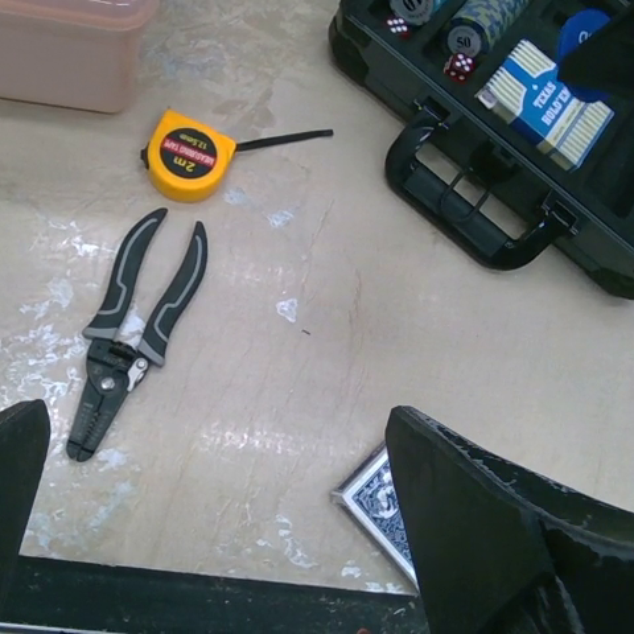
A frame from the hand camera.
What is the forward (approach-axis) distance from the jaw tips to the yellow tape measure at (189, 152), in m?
0.273 m.

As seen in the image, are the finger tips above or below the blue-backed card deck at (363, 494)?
Above.

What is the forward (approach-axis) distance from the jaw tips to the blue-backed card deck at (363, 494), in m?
0.080 m.

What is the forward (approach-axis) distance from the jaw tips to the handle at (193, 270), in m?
0.204 m.

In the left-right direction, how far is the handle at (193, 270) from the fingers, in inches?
Left: 1.1 in.

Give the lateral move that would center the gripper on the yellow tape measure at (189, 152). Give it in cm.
Left: 3.2 cm.

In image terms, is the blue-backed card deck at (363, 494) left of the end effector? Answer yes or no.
No.

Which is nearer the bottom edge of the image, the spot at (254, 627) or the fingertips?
The spot at (254, 627).

